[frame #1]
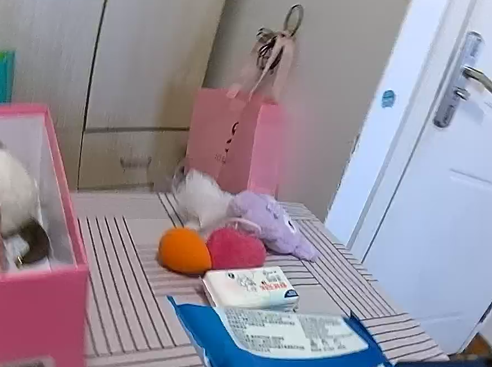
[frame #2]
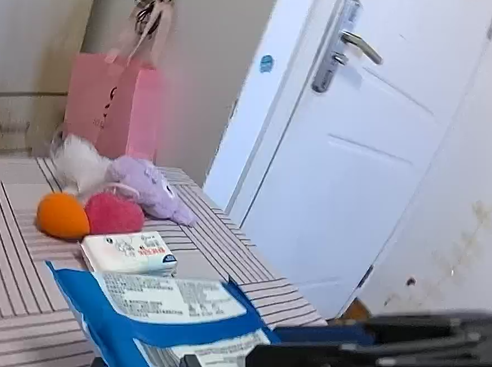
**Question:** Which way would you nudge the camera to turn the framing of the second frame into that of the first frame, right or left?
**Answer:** left

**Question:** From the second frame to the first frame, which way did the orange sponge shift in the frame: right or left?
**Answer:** right

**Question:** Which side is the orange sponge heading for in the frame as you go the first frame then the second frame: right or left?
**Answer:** left

